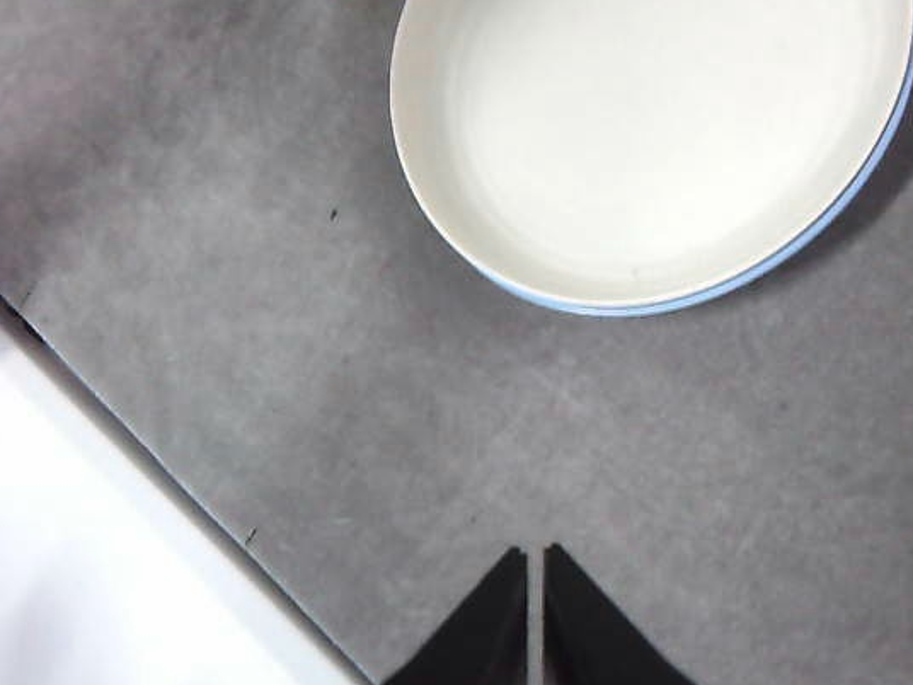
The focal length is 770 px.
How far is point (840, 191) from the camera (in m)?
0.262
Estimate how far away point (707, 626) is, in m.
0.280
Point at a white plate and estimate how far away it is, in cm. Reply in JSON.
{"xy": [625, 147], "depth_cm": 32.2}
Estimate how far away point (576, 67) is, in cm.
33.8
